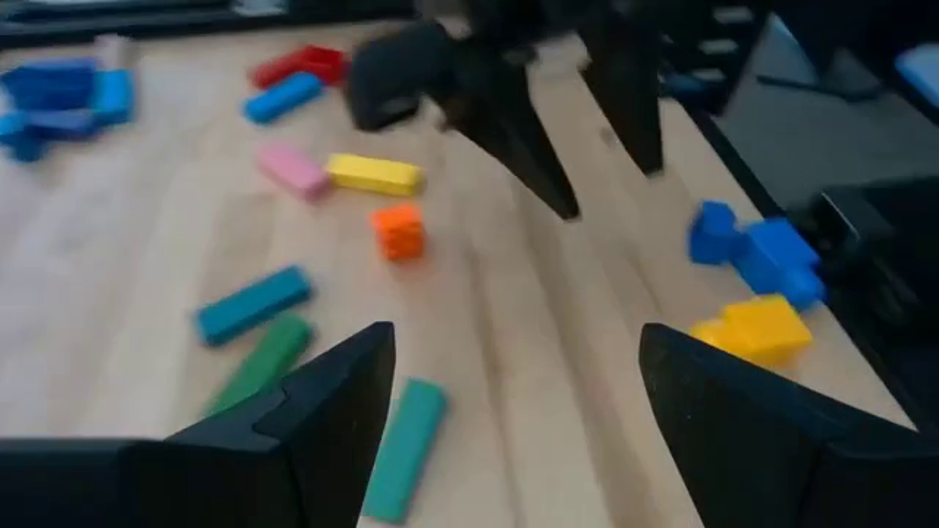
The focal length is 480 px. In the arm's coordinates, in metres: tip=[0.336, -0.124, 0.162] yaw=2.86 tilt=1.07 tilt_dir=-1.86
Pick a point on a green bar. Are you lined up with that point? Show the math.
Green bar: at (421, 404)
Where the gripper would land if lowered vertically: below the image
Error right in the image ≈ -0.037 m
Error up in the image ≈ 0.059 m
Image right, in the arm's axes = (cos(yaw), sin(yaw)) = (cos(2.86), sin(2.86)) = (-0.961, 0.278)
Image up, in the arm's axes = (-sin(yaw), cos(yaw)) = (-0.278, -0.961)
Move = error right × image right + error up × image up = -0.037 × (-0.961, 0.278) + 0.059 × (-0.278, -0.961) = (0.019, -0.067) m
Goal = tip + move = (0.336, -0.124) + (0.019, -0.067) = (0.355, -0.191) m
Distance to move = √(0.019² + (-0.067)²) = 0.070 m
Lined up (within 0.02 m)? 0.070 ≥ 0.02, so no
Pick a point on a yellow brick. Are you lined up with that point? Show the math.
Yellow brick: at (386, 176)
Where the gripper would land if lowered vertically: below the image
Error right in the image ≈ -0.077 m
Error up in the image ≈ 0.244 m
Image right, in the arm's axes = (cos(yaw), sin(yaw)) = (cos(2.86), sin(2.86)) = (-0.961, 0.278)
Image up, in the arm's axes = (-sin(yaw), cos(yaw)) = (-0.278, -0.961)
Move = error right × image right + error up × image up = -0.077 × (-0.961, 0.278) + 0.244 × (-0.278, -0.961) = (0.006, -0.256) m
Goal = tip + move = (0.336, -0.124) + (0.006, -0.256) = (0.342, -0.380) m
Distance to move = √(0.006² + (-0.256)²) = 0.256 m
Lined up (within 0.02 m)? 0.256 ≥ 0.02, so no
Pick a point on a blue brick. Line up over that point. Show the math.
Blue brick: at (282, 291)
Where the gripper would land if lowered vertically: below the image
Error right in the image ≈ -0.133 m
Error up in the image ≈ 0.135 m
Image right, in the arm's axes = (cos(yaw), sin(yaw)) = (cos(2.86), sin(2.86)) = (-0.961, 0.278)
Image up, in the arm's axes = (-sin(yaw), cos(yaw)) = (-0.278, -0.961)
Move = error right × image right + error up × image up = -0.133 × (-0.961, 0.278) + 0.135 × (-0.278, -0.961) = (0.090, -0.167) m
Goal = tip + move = (0.336, -0.124) + (0.090, -0.167) = (0.426, -0.291) m
Distance to move = √(0.090² + (-0.167)²) = 0.190 m
Lined up already (within 0.02 m)? 0.190 ≥ 0.02, so no
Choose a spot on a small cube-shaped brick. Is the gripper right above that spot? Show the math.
Small cube-shaped brick: at (396, 220)
Where the gripper would land if lowered vertically: below the image
Error right in the image ≈ -0.060 m
Error up in the image ≈ 0.179 m
Image right, in the arm's axes = (cos(yaw), sin(yaw)) = (cos(2.86), sin(2.86)) = (-0.961, 0.278)
Image up, in the arm's axes = (-sin(yaw), cos(yaw)) = (-0.278, -0.961)
Move = error right × image right + error up × image up = -0.060 × (-0.961, 0.278) + 0.179 × (-0.278, -0.961) = (0.008, -0.189) m
Goal = tip + move = (0.336, -0.124) + (0.008, -0.189) = (0.344, -0.313) m
Distance to move = √(0.008² + (-0.189)²) = 0.189 m
Lined up (within 0.02 m)? 0.189 ≥ 0.02, so no
